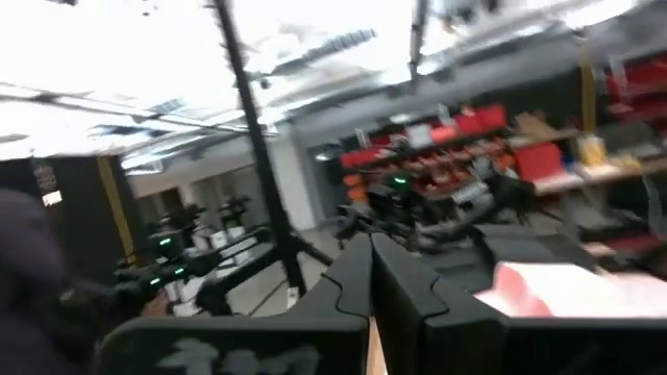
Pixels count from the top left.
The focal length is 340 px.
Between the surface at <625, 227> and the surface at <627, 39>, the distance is 329.6 centimeters.
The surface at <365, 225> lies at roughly 70.9 centimeters from the camera.
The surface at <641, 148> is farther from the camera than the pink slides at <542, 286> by 202.5 centimeters.
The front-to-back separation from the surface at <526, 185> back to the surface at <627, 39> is 333.7 centimeters.
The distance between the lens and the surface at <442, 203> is 76.3 centimeters.
